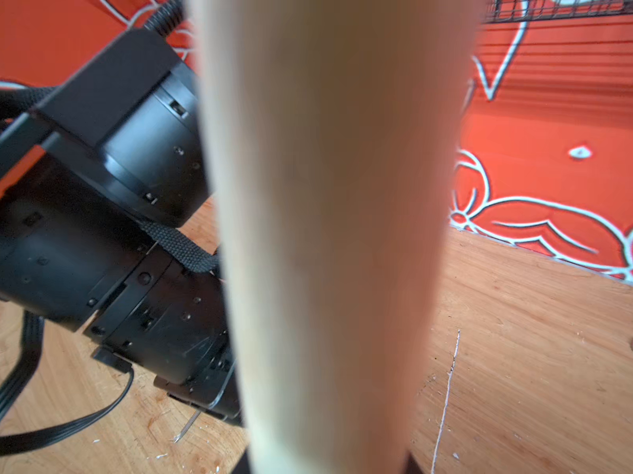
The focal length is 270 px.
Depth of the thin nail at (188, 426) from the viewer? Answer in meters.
approximately 0.251 m
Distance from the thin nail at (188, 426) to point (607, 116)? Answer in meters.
approximately 0.547 m
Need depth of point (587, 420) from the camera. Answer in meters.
approximately 0.226 m
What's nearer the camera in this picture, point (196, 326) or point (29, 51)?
point (196, 326)
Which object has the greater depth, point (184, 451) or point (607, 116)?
point (607, 116)
